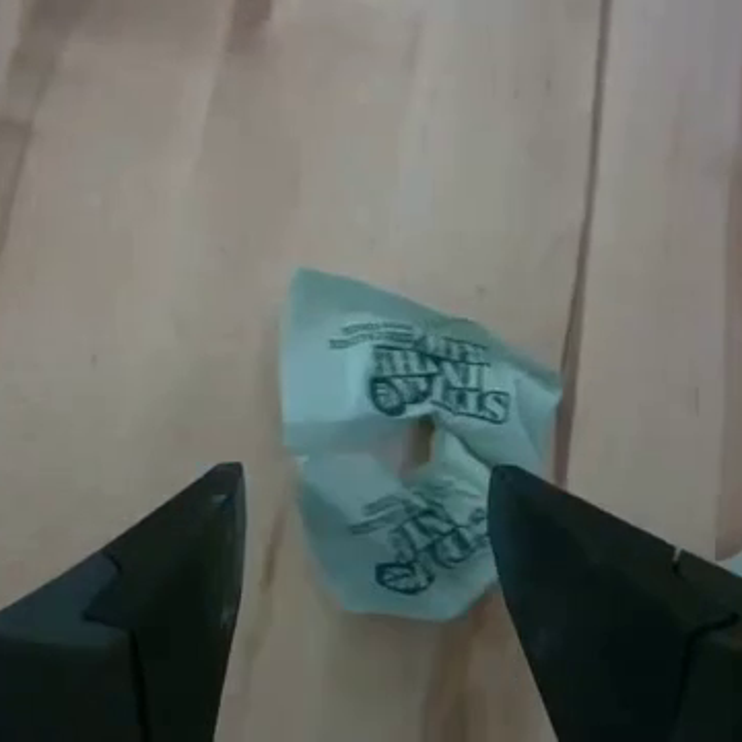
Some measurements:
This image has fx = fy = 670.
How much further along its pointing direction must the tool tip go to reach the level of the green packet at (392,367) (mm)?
20

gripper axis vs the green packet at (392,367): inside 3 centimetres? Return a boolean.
true

